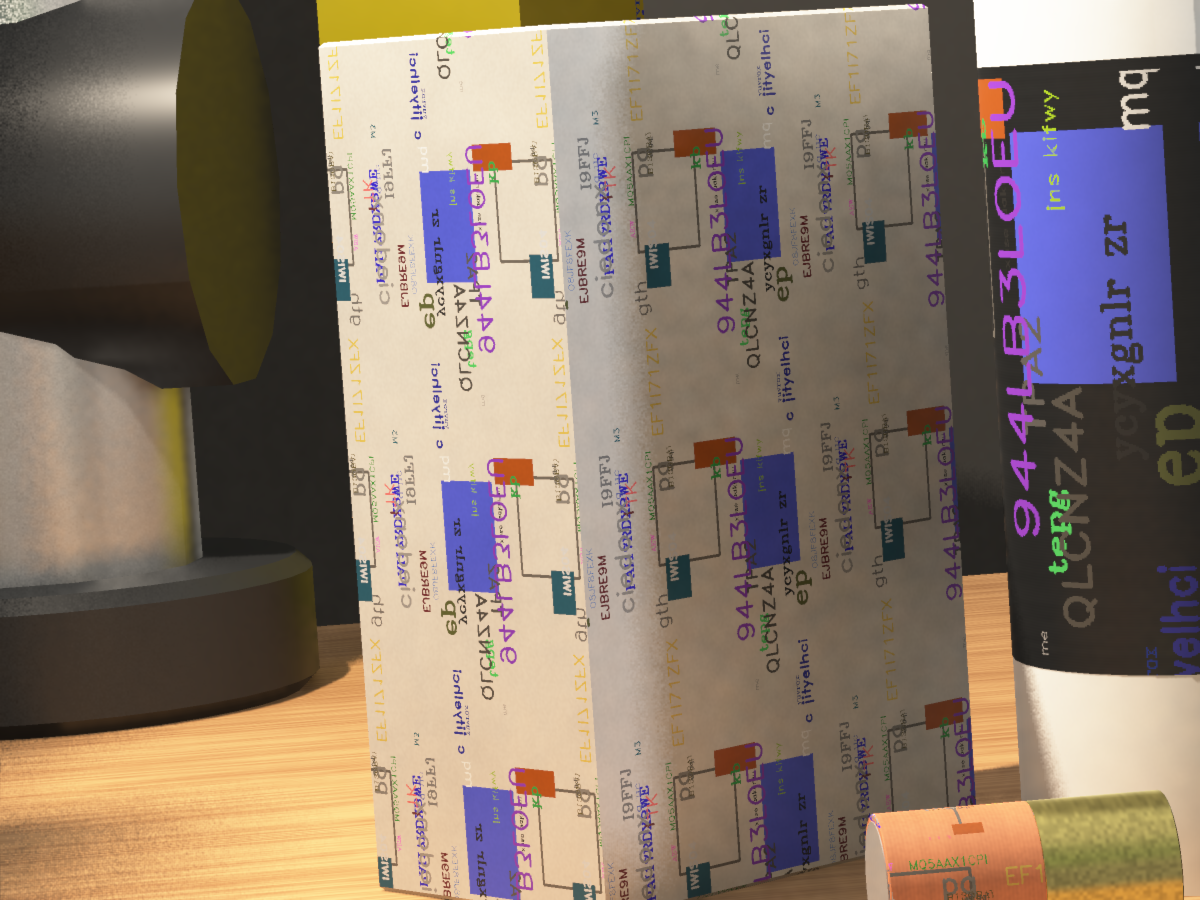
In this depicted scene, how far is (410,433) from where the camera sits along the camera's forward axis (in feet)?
2.680

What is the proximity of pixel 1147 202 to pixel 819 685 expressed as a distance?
0.120 metres

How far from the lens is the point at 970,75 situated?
154.6 centimetres

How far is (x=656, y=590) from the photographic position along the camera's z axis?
31.42 inches

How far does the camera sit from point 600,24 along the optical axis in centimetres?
78.7

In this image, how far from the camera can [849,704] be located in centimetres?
83.3

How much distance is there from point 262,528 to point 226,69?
436 millimetres

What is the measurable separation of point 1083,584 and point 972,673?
29.4cm

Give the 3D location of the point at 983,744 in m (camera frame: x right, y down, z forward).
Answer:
(0.085, 0.065, 0.965)

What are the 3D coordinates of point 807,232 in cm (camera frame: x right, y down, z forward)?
(3.9, -4.1, 82.3)

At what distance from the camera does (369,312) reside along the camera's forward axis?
822 mm

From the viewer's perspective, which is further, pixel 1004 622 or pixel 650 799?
pixel 1004 622

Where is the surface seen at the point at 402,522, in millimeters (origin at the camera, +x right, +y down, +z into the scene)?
(-37, 14, 821)

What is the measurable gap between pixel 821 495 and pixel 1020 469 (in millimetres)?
47

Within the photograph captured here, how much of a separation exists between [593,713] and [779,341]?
0.271 feet

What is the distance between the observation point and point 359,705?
3.585 ft

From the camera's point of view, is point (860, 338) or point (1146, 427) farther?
point (860, 338)

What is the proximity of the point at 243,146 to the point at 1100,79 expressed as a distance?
405mm

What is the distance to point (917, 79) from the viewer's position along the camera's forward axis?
843mm

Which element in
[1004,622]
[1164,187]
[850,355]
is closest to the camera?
[1164,187]

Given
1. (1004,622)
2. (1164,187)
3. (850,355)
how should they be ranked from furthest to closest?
1. (1004,622)
2. (850,355)
3. (1164,187)

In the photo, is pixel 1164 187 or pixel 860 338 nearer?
pixel 1164 187

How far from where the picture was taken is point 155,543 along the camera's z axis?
1110 millimetres
